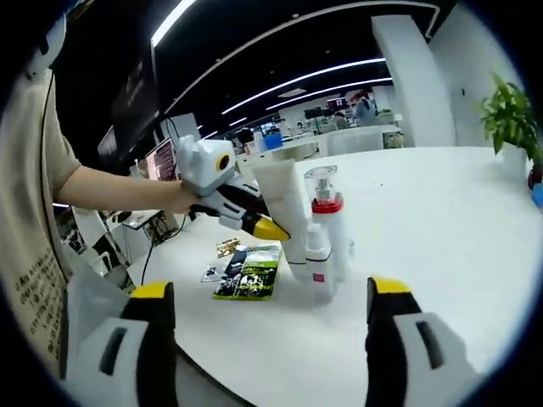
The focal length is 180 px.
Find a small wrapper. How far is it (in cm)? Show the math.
Pixel: (226, 247)
Edge pixels: (216, 252), (240, 242)
Apparent size = √((240 − 216)² + (252 − 242)²) = 26 px
Physical size ≈ 6.7 cm
Depth = focal length × physical size ÷ apparent size = 180 × 6.7 ÷ 26 = 46.4 cm
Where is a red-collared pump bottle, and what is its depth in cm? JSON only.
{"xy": [327, 222], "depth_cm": 20.6}
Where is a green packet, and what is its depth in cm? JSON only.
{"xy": [249, 271], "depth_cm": 31.9}
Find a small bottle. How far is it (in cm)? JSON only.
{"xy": [319, 270], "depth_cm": 19.1}
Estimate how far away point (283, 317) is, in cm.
20.9
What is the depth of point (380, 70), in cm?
337.6
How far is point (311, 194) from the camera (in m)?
0.219
